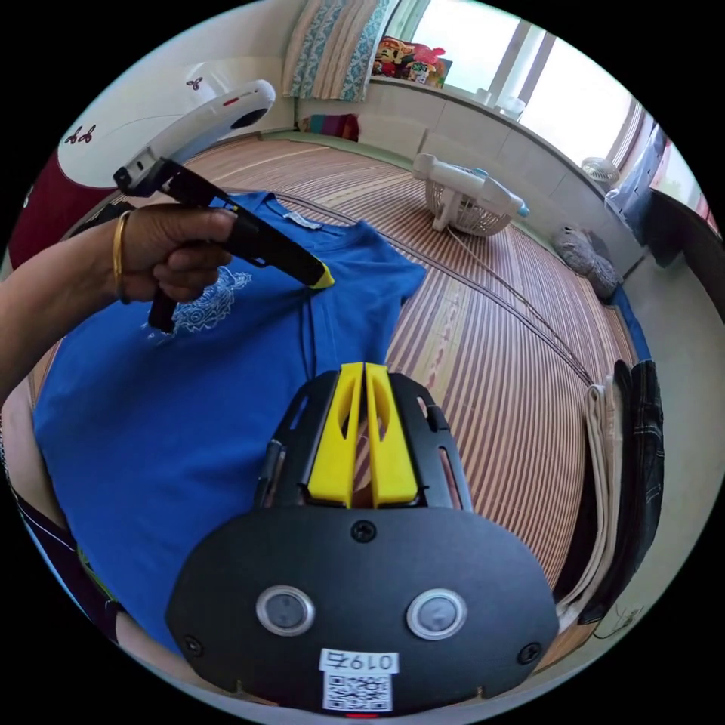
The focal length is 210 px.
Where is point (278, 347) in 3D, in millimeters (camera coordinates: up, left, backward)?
(25, 105, -258)

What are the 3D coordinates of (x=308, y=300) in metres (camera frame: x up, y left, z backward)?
(0.095, 0.075, -0.290)

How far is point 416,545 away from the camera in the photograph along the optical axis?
0.135 feet

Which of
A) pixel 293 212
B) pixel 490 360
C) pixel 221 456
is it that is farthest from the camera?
pixel 293 212

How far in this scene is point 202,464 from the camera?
18.2 cm

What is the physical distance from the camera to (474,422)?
0.857 ft

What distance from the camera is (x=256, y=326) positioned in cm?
26.5

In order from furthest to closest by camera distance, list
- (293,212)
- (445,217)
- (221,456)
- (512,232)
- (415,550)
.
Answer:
(512,232) → (445,217) → (293,212) → (221,456) → (415,550)

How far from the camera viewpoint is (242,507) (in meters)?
0.17

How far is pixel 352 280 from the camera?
0.32m

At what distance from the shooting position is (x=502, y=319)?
37.7cm

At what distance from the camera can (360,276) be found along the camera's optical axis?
13.04 inches

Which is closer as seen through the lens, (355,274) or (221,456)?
(221,456)

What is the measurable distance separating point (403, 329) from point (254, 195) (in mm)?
519

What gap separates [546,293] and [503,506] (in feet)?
2.21

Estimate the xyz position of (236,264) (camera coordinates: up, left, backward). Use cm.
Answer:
(17.5, 21.4, -30.3)

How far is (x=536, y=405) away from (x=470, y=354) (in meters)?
0.16

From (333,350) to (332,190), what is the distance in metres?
0.57

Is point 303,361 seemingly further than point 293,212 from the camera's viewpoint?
No

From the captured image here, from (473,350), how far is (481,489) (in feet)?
0.70

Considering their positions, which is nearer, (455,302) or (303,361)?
(303,361)

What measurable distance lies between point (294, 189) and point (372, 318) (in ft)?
1.76

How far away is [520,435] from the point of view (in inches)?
10.40
